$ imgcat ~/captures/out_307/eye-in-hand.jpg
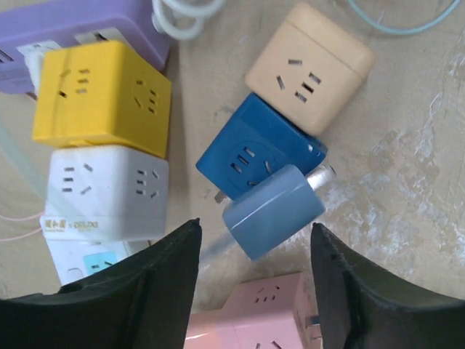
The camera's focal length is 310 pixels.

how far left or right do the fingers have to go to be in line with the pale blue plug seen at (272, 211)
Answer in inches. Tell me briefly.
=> 0.3 inches to the right or so.
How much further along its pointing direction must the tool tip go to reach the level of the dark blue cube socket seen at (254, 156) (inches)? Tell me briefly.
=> About 2.1 inches along the axis.
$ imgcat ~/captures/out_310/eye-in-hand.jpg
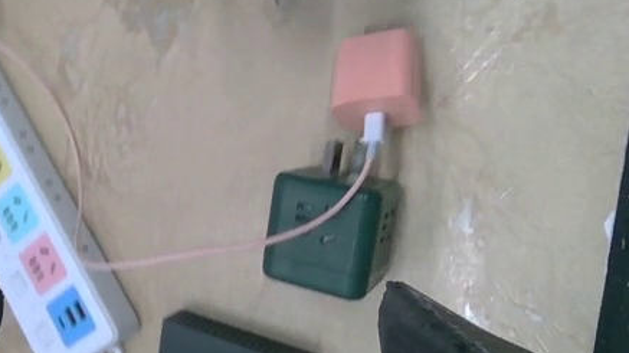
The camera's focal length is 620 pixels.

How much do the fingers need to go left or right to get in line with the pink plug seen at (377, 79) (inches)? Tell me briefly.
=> Roughly 3.4 inches to the right.
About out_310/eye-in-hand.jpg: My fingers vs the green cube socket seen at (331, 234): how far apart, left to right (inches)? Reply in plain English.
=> 2.4 inches to the right to line up with the green cube socket seen at (331, 234).
